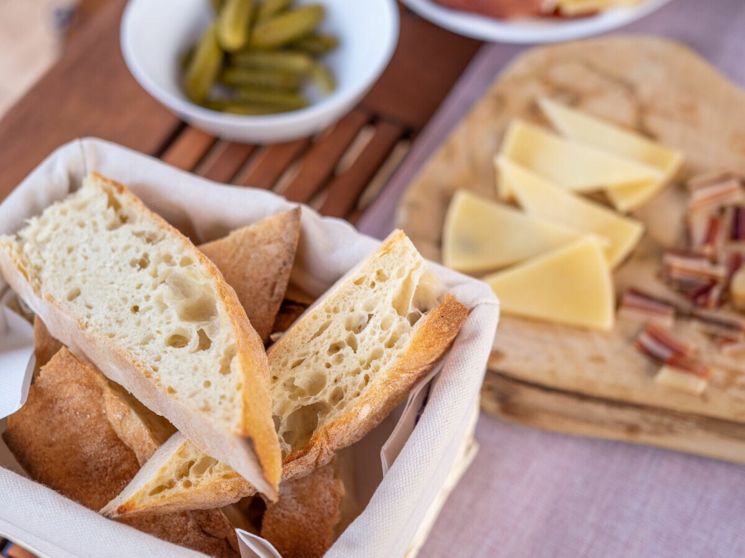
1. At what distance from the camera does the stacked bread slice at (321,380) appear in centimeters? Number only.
43.3
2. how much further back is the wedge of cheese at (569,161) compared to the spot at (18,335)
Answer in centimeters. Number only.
12.8
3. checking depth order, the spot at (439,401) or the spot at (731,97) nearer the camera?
spot at (439,401)
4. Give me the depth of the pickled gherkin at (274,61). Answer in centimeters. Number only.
58.0
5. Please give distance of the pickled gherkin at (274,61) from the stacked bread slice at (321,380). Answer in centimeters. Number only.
22.0
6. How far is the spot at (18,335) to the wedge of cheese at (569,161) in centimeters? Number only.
31.0
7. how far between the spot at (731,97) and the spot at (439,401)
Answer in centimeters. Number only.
31.0
